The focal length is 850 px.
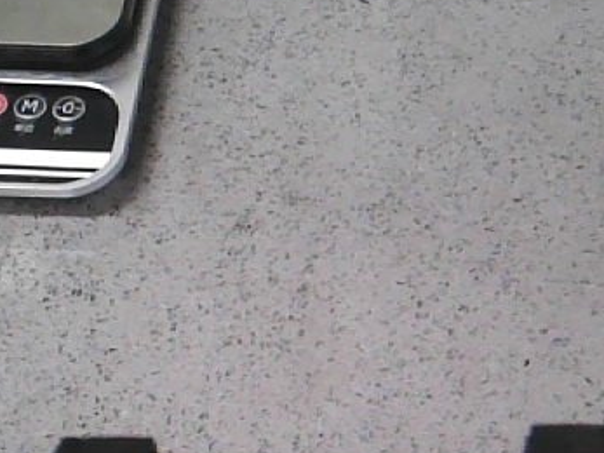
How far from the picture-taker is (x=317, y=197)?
0.33 m

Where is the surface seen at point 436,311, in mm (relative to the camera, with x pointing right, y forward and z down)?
(47, 299, 30)

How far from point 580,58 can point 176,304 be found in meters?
0.20

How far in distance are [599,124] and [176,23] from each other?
0.19 m

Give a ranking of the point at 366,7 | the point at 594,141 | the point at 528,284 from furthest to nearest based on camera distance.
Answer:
the point at 366,7 → the point at 594,141 → the point at 528,284

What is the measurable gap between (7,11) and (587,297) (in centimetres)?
24.3

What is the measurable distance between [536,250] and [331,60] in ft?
0.40

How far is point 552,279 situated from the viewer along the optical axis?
0.31 m

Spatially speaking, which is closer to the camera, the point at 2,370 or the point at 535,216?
the point at 2,370

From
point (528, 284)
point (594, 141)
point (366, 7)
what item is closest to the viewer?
point (528, 284)

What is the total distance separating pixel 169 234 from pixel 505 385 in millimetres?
133

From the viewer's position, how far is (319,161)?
33.9 centimetres

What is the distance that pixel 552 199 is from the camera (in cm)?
32.6

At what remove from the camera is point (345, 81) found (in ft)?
1.20

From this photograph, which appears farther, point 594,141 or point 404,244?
point 594,141

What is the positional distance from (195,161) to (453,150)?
0.10 metres

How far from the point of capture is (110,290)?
0.31m

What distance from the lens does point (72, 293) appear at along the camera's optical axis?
12.06 inches

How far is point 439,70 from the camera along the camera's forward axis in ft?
1.20

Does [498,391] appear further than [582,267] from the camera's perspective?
No

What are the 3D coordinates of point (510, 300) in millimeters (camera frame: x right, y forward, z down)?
(74, 301, 26)

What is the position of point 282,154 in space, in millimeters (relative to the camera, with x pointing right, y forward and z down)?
(-8, 342, -29)

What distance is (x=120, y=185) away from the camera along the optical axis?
0.33m
